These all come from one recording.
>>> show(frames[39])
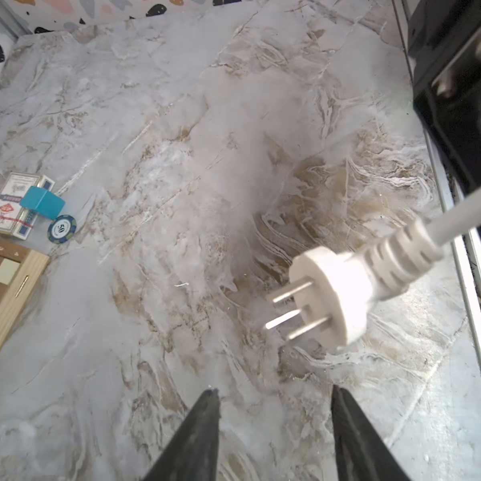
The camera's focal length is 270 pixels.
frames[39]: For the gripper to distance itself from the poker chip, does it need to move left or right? Right.
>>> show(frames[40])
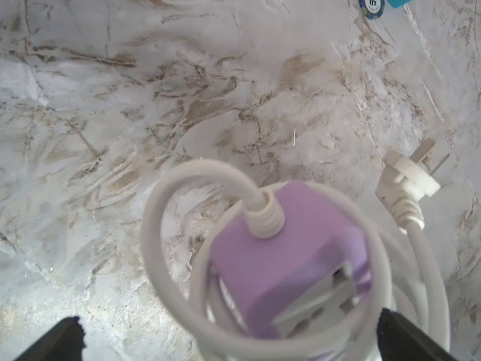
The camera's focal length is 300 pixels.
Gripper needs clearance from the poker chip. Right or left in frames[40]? Left.
